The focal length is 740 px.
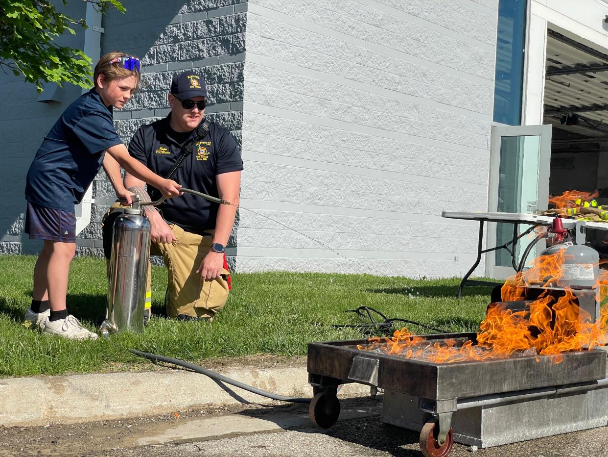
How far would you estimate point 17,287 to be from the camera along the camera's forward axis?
275 inches

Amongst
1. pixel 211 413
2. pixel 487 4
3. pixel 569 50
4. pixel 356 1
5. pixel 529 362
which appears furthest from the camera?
pixel 569 50

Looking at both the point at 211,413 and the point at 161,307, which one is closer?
the point at 211,413

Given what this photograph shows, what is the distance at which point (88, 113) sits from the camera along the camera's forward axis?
15.1 ft

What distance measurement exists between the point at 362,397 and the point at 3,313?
2681mm

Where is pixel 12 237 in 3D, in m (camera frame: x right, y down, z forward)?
(-5.34, 0.16, 13.55)

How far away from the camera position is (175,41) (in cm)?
1130

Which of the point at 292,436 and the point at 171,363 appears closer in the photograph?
the point at 292,436

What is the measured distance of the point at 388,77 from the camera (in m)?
12.4

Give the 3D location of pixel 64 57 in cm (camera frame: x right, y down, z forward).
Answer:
(-292, -208, 903)

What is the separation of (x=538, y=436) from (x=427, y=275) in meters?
9.94

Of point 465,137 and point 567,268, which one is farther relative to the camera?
point 465,137

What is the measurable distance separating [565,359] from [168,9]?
31.3 feet

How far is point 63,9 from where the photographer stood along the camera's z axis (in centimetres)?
1344

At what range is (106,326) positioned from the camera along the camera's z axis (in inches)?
187

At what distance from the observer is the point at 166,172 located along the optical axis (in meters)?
5.71

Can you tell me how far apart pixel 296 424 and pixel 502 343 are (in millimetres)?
1122

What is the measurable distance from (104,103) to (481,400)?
302 cm

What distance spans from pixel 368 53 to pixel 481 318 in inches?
268

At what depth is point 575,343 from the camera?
3625 millimetres

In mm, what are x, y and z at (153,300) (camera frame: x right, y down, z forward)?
(-1351, 644, 6637)

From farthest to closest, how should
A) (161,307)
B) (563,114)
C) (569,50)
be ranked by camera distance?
1. (563,114)
2. (569,50)
3. (161,307)

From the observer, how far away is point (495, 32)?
47.3 ft
